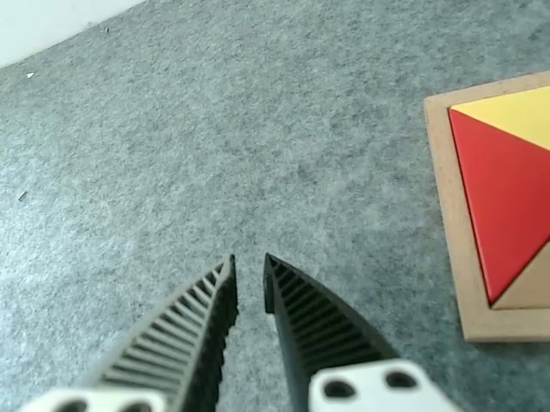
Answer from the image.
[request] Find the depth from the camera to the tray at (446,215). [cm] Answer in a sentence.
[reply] In this image, the depth of the tray at (446,215) is roughly 17.5 centimeters.
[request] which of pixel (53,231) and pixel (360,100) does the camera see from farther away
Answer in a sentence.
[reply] Given pixel (53,231) and pixel (360,100), the farther one from the lens is pixel (53,231).
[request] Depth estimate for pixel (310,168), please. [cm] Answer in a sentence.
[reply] The z-distance from the camera to pixel (310,168) is 22.3 centimeters.
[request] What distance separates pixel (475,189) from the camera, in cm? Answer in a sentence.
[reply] Along the camera's viewing axis, pixel (475,189) is 17.3 centimeters out.
